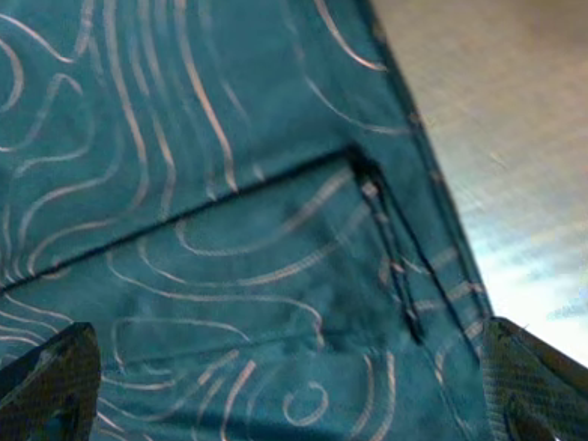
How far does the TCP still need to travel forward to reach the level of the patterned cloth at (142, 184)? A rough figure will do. 13 centimetres more.
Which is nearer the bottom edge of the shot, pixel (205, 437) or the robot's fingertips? Pixel (205, 437) is nearer the bottom of the shot than the robot's fingertips.
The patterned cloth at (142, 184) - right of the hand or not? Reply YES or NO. NO
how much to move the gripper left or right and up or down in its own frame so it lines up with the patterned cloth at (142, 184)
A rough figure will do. It's 7 centimetres left and 2 centimetres down.
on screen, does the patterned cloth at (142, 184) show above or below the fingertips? In the picture, the patterned cloth at (142, 184) is above the fingertips.
